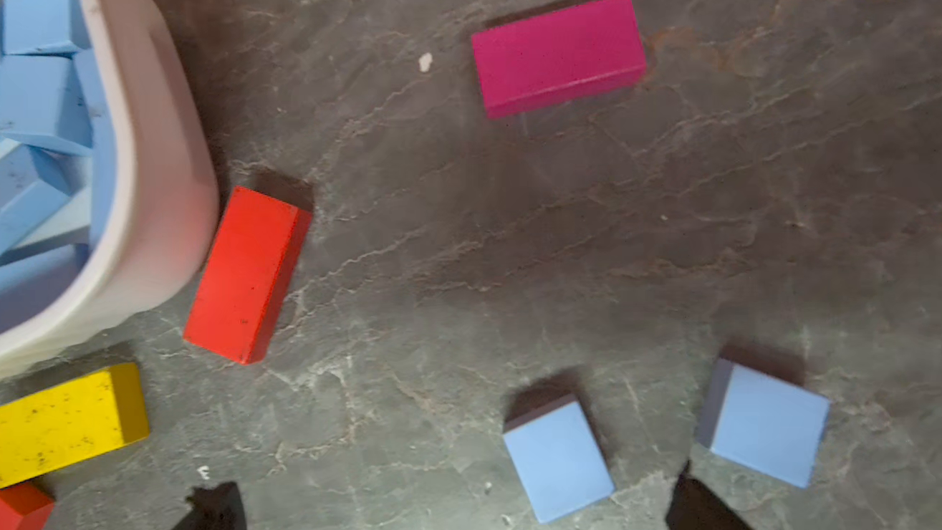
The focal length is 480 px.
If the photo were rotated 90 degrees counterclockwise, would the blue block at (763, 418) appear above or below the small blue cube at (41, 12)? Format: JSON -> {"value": "above"}
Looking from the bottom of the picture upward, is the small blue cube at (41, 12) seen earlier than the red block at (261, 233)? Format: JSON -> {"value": "no"}
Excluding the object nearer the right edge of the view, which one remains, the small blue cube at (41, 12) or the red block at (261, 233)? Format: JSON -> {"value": "the small blue cube"}
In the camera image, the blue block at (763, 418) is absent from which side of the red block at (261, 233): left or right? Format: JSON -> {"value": "left"}
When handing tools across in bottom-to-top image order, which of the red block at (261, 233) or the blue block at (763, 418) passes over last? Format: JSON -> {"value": "the red block"}
